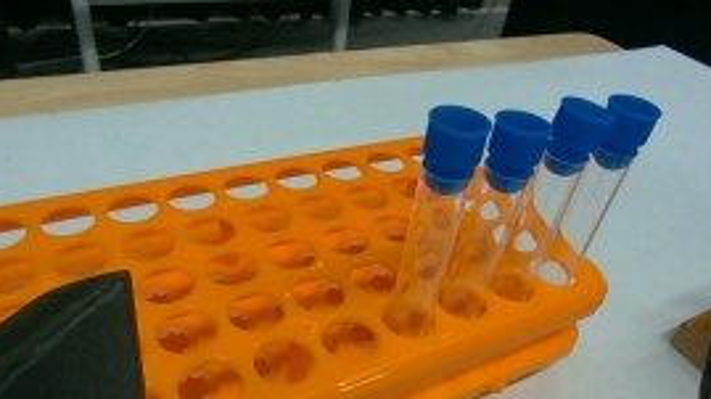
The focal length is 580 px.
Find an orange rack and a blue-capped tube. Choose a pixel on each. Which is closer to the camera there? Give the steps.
Orange rack: pixel (257, 247), depth ≈ 20.9 cm
Blue-capped tube: pixel (458, 125), depth ≈ 14.8 cm
Comparison: 14.8 < 20.9
Closer to the camera: blue-capped tube
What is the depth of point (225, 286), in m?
0.19
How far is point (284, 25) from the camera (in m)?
2.21
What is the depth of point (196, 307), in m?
0.18
